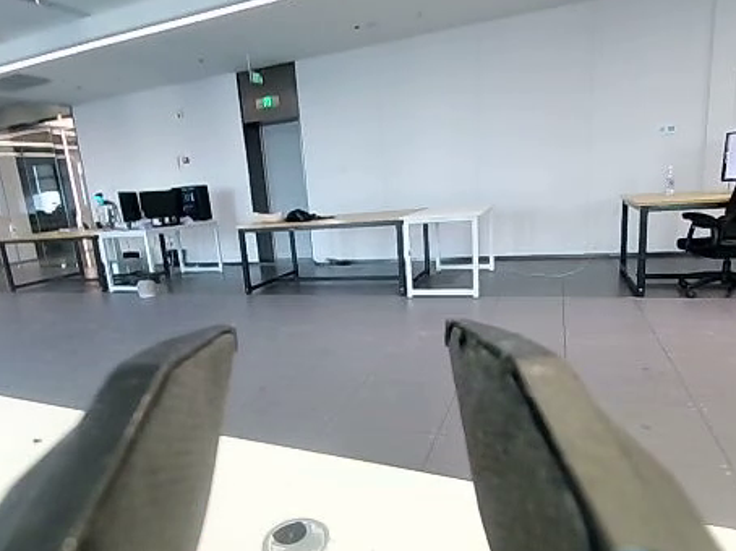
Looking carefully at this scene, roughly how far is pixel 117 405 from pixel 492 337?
5.8cm

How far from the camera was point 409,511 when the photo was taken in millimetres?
405

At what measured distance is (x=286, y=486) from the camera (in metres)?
0.448

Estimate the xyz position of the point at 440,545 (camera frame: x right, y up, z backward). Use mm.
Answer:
(54, -202, -369)

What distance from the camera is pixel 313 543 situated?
0.380 meters

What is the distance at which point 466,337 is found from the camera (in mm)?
90

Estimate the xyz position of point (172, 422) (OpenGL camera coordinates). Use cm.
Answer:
(-2.9, -2.2, -7.2)

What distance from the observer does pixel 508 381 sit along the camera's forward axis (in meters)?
0.072

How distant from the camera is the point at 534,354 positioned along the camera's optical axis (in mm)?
75

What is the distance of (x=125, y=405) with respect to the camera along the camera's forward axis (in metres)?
0.067

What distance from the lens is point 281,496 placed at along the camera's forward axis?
434 millimetres

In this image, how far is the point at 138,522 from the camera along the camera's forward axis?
0.063 m

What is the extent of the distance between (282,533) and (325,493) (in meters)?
0.053

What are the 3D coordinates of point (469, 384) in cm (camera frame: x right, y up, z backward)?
(1.8, -2.0, -8.8)
